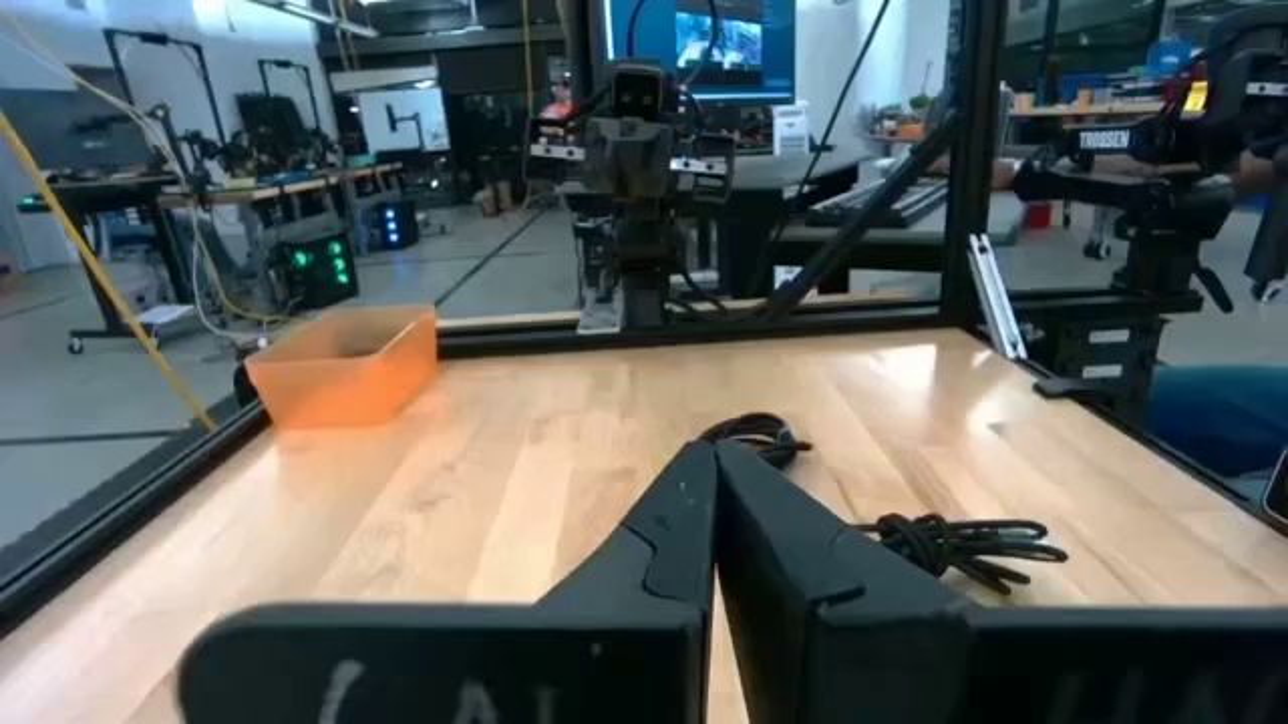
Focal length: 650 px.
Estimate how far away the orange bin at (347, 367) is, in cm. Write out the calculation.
Physical size ≈ 18.2 cm
Edges: (246, 371), (437, 363)
Size in pixels = sqrt((437 - 246)^2 + (371 - 363)^2) = 191 px
Distance = focal length * physical size / size in pixels = 650 * 18.2 / 191 = 61.9 cm
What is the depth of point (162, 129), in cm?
388.0
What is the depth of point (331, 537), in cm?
42.6
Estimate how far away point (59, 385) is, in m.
3.286
